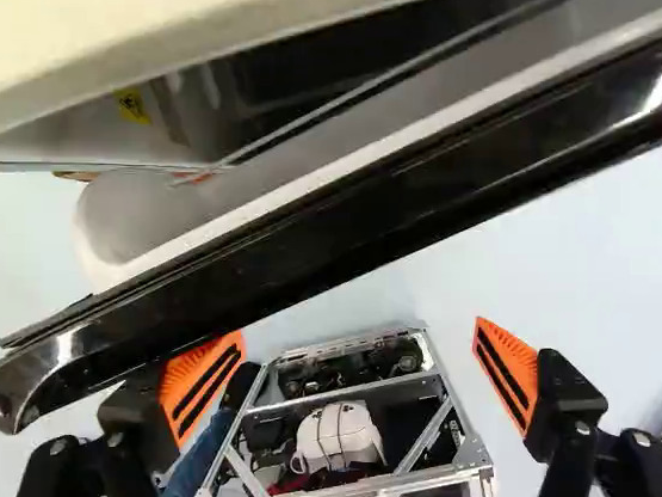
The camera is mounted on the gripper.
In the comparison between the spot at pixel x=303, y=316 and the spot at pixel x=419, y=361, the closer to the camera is the spot at pixel x=419, y=361.
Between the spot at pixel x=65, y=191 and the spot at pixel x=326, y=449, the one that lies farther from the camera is the spot at pixel x=65, y=191.
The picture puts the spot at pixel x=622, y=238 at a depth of 31.5 in.
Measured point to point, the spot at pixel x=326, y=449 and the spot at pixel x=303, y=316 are 18.6 in apart.
